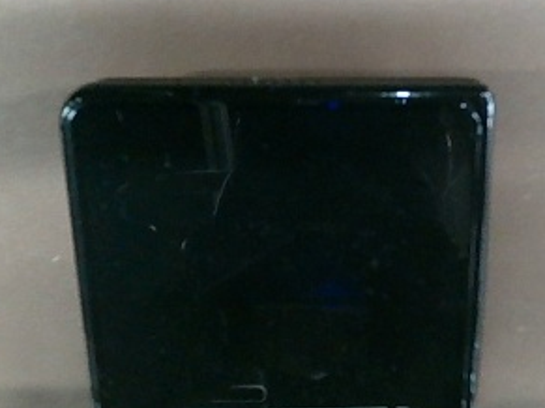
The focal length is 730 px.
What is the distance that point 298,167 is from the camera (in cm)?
12.1

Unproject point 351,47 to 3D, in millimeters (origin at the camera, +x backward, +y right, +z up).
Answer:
(-133, 15, 29)

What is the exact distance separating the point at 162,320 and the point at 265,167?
0.034 metres

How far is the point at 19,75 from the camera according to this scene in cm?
14.0

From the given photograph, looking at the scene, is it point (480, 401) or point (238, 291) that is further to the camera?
point (480, 401)

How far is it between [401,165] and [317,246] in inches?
0.79

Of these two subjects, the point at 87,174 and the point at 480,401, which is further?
the point at 480,401

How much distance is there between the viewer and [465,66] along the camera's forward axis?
0.132 m

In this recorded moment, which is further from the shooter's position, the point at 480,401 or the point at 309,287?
the point at 480,401

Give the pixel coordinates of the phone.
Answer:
[281, 302]

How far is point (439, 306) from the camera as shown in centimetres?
12.5

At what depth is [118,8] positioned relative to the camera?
5.30 inches

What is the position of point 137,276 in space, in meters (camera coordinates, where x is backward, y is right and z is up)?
(-0.129, -0.023, -0.013)

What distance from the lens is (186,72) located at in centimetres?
13.7

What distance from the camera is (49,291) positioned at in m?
0.153

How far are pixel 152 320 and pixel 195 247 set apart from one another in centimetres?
1.6

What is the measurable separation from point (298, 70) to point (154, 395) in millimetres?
66

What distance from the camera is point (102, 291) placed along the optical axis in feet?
0.431
